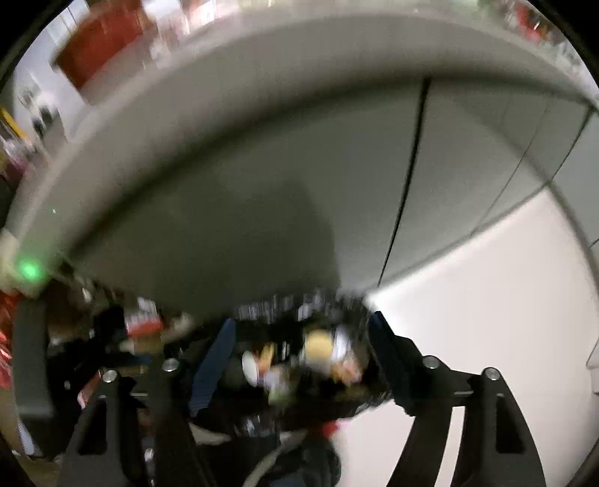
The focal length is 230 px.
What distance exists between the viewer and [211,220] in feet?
0.564

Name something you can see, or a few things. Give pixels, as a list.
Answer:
- worktop (262, 75)

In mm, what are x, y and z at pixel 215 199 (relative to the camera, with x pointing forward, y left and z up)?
(154, 62, 43)

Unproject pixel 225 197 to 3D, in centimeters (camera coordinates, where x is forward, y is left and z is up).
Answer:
(15.7, 5.4, 4.5)

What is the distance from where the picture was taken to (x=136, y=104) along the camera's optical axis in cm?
7.2

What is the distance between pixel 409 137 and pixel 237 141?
14.1 centimetres

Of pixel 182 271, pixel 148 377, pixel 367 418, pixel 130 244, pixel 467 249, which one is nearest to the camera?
pixel 148 377

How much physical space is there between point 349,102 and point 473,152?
0.210m

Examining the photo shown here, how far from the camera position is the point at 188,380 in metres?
0.072

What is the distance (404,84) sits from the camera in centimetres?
11.1

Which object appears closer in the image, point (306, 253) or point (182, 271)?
point (182, 271)

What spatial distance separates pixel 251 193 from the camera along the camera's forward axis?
0.163 m

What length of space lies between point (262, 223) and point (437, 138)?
188mm

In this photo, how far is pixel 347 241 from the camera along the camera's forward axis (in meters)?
0.301

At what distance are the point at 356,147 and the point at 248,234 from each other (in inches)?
4.74

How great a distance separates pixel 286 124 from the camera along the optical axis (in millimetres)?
121

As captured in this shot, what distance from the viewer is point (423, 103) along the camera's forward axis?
12.9 centimetres

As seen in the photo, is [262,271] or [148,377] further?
[262,271]
